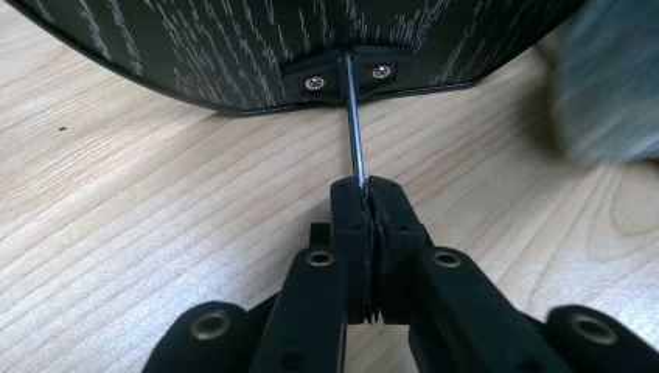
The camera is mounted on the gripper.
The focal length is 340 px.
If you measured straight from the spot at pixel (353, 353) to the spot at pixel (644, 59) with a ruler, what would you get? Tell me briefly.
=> Somewhere around 0.112 m.
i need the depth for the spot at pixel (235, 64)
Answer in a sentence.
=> That's 0.111 m.
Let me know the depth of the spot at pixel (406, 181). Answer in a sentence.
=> I'd say 0.122 m.
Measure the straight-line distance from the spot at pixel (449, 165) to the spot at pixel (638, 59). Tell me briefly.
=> Just about 0.058 m.
